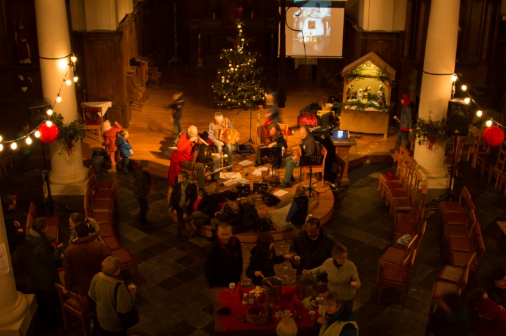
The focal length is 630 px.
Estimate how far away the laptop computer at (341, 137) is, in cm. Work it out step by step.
Edge pixels: (332, 136), (349, 136)
True size ≈ 32.1 cm
Apparent size = 349 − 332 = 17 px
Distance = focal length × true size ÷ apparent size = 630 × 32.1 ÷ 17 = 1189.6 cm
